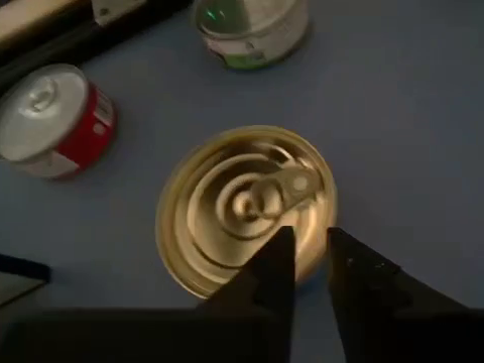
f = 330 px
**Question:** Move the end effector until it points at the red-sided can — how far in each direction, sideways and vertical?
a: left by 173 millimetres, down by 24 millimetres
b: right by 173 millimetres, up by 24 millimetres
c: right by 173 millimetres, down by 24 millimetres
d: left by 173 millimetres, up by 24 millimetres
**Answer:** d

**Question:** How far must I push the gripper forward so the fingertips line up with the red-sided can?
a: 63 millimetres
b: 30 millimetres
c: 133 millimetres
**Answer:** c

